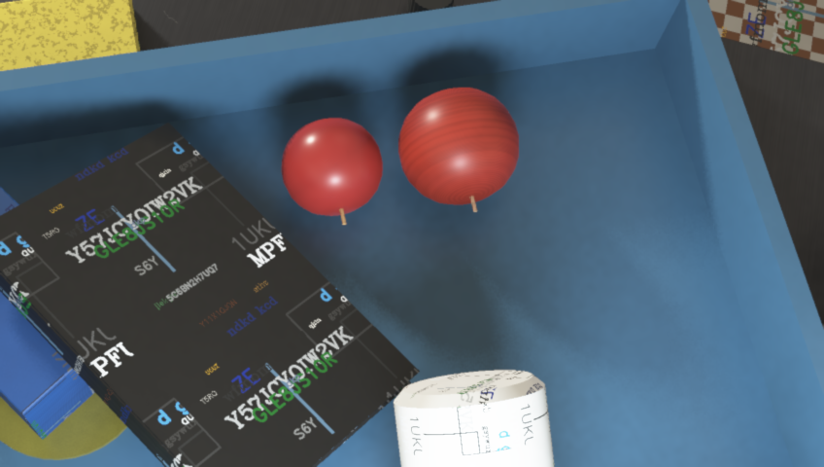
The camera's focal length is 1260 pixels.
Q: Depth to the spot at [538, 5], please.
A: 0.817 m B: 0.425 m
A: A: 0.817 m
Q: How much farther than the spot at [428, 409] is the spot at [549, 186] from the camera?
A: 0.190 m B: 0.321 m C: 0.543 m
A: A: 0.190 m
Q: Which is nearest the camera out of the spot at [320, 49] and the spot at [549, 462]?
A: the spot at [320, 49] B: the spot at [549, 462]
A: B: the spot at [549, 462]
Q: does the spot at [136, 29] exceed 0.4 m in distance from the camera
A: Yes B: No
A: A: Yes
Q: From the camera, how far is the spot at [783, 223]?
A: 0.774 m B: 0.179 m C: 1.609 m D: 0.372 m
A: A: 0.774 m
